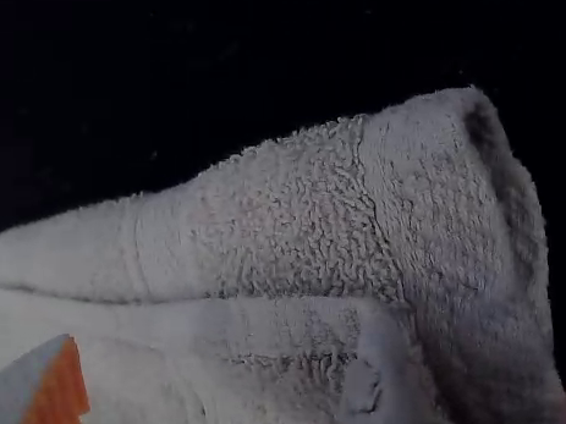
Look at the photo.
what is distance of the spot at (252,353) to the camera
Answer:
121mm
Relative to the camera, is the spot at (116,332) nearer than the spot at (313,372)? Answer yes or no.
Answer:
no
farther from camera: the spot at (161,290) than the spot at (279,179)? Answer yes or no.
Answer:
yes
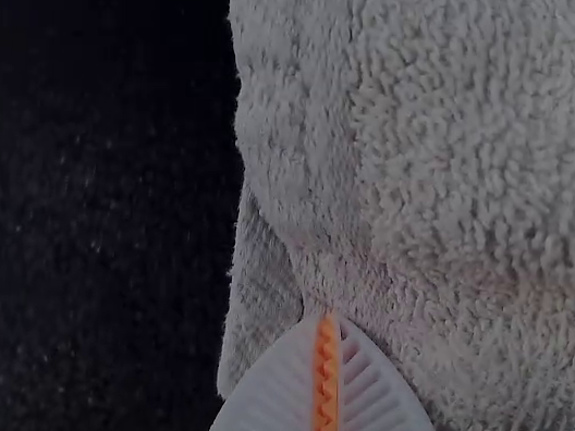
what is distance of the spot at (98,168) to the camera
Answer:
182mm
Relative to the camera, is the spot at (43,9) nearer than the spot at (28,355)? Answer yes or no.
Answer:
no
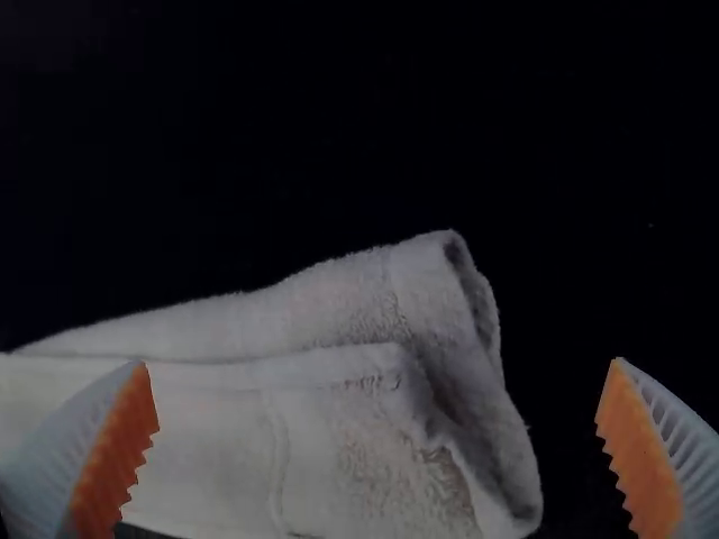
what is distance of the spot at (30,371) to the camera
Answer:
338mm
Relative to the camera, is the spot at (69,69) nearer than the spot at (457,334)? Answer yes or no.
Answer:
no
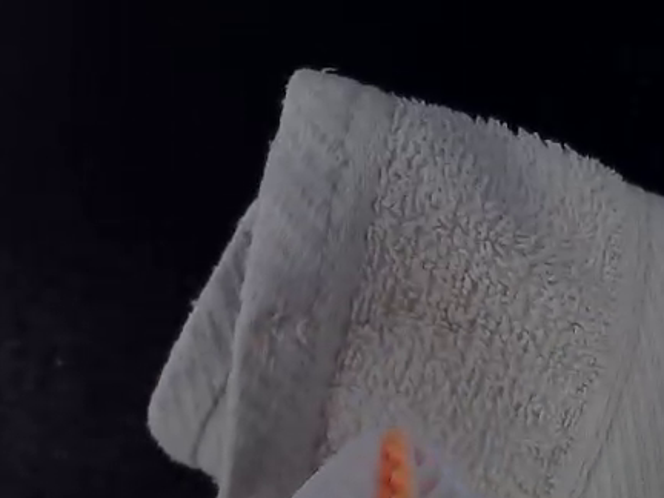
what is distance of the spot at (275,260) to the camera
Answer:
142mm
Relative to the camera, is the spot at (331,242) nearer than the spot at (105,249)? Answer yes or no.
Answer:
yes
